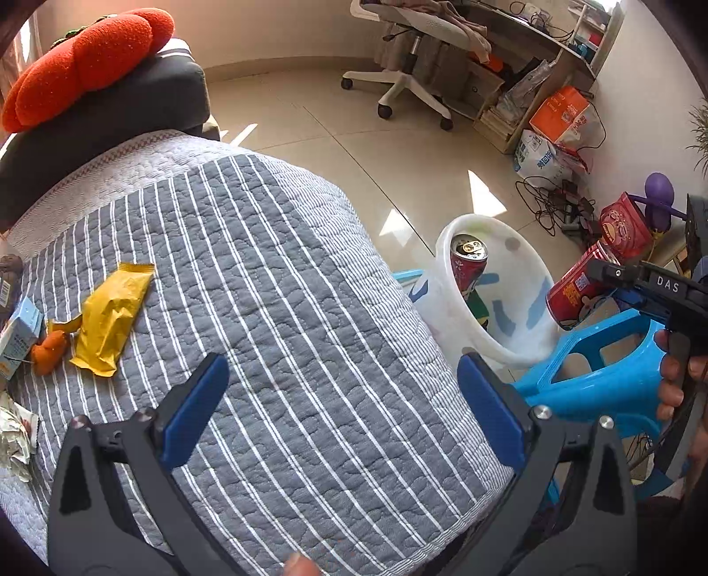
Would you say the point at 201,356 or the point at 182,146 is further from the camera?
the point at 182,146

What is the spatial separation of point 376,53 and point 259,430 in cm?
185.0

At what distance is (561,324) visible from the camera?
0.204m

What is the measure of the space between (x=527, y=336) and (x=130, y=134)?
0.662m

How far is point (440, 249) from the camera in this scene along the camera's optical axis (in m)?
0.253

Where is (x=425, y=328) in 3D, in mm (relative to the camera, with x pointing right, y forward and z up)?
(82, 256, -48)

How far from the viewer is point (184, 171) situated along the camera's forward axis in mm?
289

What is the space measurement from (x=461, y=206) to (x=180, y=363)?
0.848m

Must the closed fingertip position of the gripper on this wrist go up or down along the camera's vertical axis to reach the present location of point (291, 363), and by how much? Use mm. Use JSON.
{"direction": "down", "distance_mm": 34}

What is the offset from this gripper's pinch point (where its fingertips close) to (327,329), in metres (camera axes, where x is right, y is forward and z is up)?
(-0.012, 0.104, -0.009)

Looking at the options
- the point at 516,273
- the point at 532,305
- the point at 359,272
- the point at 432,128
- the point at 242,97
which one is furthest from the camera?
the point at 432,128

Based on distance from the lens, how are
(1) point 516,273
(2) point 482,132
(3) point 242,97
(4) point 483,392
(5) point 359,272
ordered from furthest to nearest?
(2) point 482,132
(3) point 242,97
(1) point 516,273
(5) point 359,272
(4) point 483,392

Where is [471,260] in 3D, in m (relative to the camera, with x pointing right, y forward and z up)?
(0.139, 0.269, 0.020)

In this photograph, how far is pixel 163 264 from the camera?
0.232m

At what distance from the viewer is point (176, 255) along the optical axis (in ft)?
0.787

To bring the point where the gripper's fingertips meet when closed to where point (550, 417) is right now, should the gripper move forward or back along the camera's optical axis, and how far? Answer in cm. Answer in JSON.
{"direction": "back", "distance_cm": 7.2}

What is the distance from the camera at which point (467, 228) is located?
0.983 ft

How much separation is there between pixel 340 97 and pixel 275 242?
3.618 ft

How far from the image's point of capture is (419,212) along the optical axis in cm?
73.1

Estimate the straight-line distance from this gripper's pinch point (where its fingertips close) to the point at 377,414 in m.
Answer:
0.110

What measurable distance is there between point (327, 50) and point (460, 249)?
1.539m

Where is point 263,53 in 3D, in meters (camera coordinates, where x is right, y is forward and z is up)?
(-0.407, 1.013, 1.172)

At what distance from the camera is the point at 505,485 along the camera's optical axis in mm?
185

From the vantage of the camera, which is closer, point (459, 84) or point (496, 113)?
point (496, 113)

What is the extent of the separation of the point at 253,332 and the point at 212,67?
1435 mm

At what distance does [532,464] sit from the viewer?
0.044 m

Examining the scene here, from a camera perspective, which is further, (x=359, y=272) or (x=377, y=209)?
(x=377, y=209)
